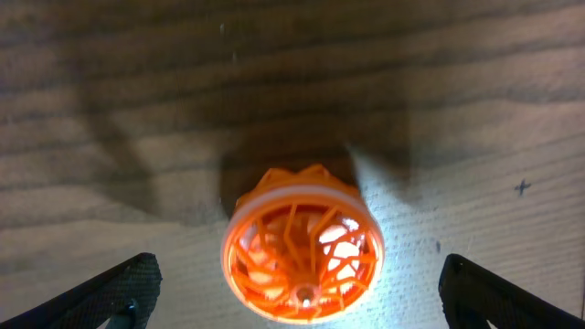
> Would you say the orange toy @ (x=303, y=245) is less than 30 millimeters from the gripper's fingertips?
yes
